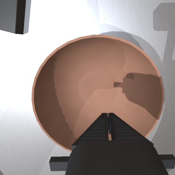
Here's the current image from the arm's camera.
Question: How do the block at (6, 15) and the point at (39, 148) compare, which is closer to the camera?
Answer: the block at (6, 15)

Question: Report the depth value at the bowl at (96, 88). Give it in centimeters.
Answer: 26.5 cm

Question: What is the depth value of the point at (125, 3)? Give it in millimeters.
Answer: 221 mm

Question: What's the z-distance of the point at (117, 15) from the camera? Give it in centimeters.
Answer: 22.7 cm

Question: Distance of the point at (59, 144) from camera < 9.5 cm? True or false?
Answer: false

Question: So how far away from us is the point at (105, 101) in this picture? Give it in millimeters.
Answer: 273 mm

